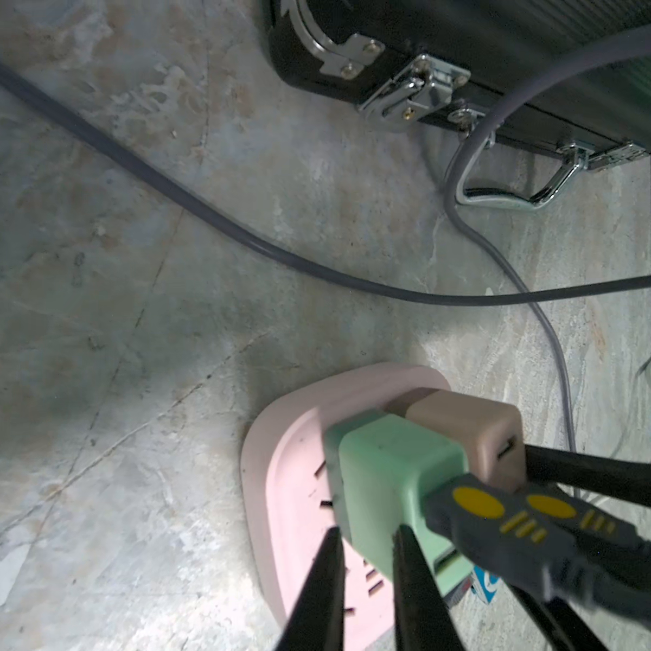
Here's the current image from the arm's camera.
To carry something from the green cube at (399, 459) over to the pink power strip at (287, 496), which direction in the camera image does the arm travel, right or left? left
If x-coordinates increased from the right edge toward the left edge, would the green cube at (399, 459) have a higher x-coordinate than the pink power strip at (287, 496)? no
